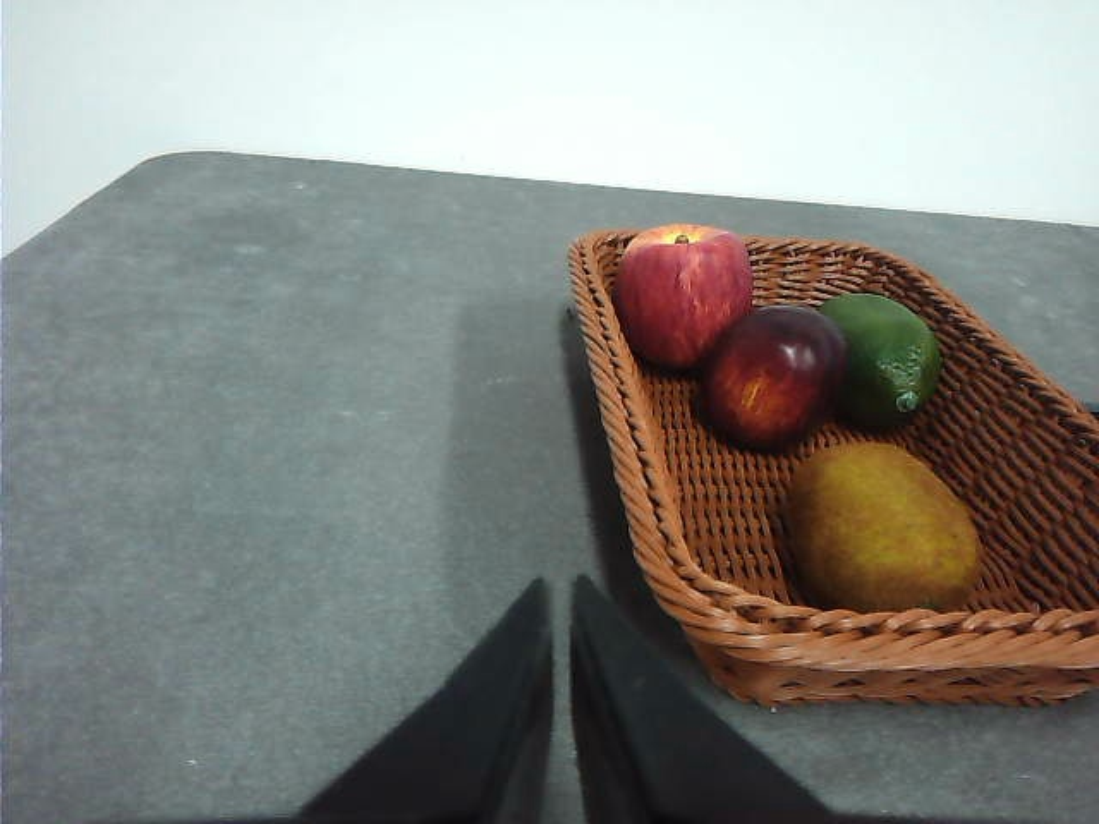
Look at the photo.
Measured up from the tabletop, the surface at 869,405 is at 31 millimeters.
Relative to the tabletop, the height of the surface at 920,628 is 60 millimeters.
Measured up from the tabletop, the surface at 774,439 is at 24 millimeters.
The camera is 206 millimeters above the tabletop.
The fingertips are 115 millimeters off the tabletop.
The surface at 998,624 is 61 millimeters above the tabletop.
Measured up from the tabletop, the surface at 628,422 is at 59 millimeters.
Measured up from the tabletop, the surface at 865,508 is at 52 millimeters.
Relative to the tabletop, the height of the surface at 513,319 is 0 millimeters.
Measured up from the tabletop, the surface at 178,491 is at 0 millimeters.
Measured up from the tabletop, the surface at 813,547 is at 36 millimeters.
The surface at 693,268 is 73 millimeters above the tabletop.
